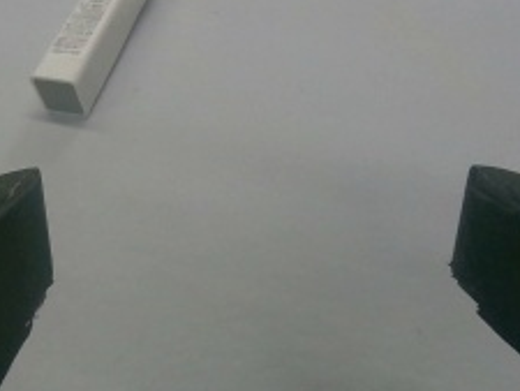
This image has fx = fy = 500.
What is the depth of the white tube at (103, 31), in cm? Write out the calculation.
Physical size ~ 2.5 cm
Endpoints: (69, 12), (123, 43)
Size in the image = sqrt((123 - 69)**2 + (43 - 12)**2) = 62 px
Distance from the camera = focal length * physical size / size in the image = 500 * 2.5 / 62 = 20.2 cm
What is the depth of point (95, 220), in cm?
17.2
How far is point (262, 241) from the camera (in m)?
0.164
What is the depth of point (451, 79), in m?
0.204
